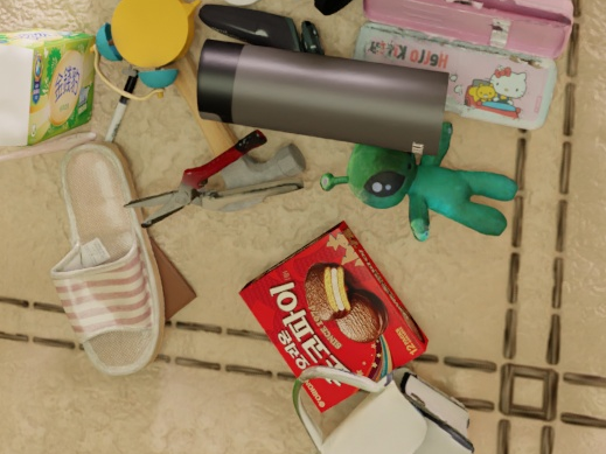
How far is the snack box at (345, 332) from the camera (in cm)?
113.4
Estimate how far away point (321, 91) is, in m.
1.019
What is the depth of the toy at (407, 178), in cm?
108.1
